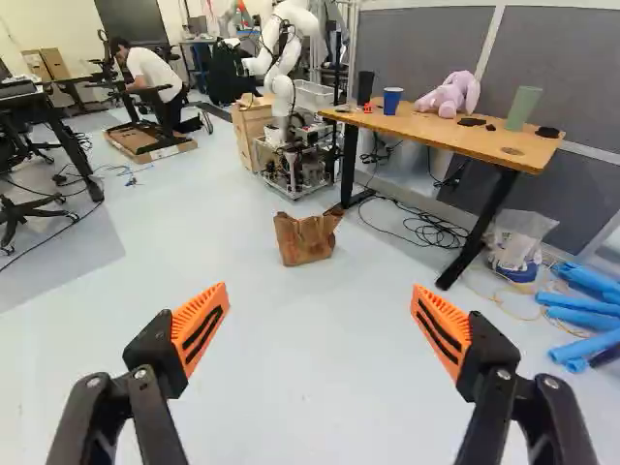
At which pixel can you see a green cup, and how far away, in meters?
[522, 107], 0.950 meters

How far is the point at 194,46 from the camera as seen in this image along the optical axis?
5.079 m

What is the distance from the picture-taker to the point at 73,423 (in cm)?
8.3

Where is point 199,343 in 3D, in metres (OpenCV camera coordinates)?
(-0.070, 0.060, 0.137)

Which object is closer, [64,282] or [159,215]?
[64,282]

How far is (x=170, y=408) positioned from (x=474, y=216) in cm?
186.0

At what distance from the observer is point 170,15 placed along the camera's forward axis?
4.954 meters

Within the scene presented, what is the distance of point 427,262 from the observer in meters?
1.355

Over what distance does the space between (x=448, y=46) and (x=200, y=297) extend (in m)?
1.700

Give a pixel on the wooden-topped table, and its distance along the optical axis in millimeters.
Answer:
(436,133), 975 millimeters

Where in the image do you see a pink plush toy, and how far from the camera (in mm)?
(452, 95), 1137 mm

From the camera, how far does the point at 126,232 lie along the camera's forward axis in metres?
1.564

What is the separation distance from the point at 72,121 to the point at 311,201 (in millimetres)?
4941

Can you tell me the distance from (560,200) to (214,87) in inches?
205.65

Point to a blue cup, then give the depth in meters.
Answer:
[391, 101], 1.144 meters

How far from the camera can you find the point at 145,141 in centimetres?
256.7

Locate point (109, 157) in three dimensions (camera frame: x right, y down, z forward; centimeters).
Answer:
(-233.6, -95.0, 255.6)

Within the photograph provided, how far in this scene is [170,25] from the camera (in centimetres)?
503.7

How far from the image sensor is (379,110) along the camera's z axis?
125.9 centimetres

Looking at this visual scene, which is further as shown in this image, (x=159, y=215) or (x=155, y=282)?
(x=159, y=215)

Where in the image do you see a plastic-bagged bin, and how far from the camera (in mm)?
(516, 247), 1155 mm

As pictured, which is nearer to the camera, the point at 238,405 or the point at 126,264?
the point at 238,405

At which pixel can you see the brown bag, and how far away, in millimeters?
[305, 239], 1247 millimeters
